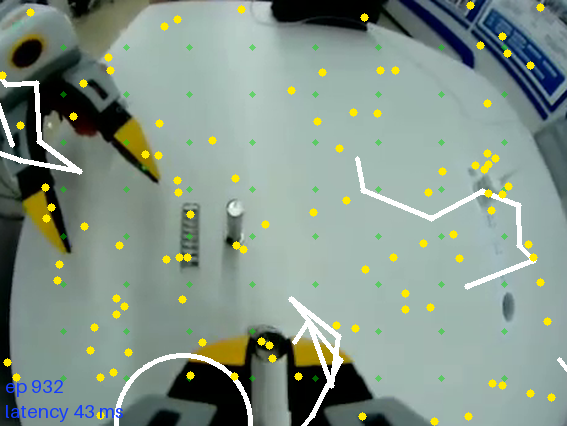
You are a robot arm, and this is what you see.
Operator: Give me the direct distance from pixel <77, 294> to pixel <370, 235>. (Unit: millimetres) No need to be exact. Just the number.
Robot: 273
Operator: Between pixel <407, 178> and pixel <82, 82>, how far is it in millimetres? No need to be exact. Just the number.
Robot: 337
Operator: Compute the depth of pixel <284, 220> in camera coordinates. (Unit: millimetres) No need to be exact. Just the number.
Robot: 227
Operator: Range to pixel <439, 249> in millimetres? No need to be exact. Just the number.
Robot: 248
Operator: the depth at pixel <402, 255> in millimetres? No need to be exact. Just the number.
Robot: 235
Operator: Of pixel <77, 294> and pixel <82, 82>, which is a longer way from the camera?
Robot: pixel <77, 294>
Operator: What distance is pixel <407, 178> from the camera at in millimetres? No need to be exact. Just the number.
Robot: 282
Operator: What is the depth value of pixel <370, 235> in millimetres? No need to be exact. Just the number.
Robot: 237
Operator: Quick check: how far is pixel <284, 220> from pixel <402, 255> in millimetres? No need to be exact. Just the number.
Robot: 123
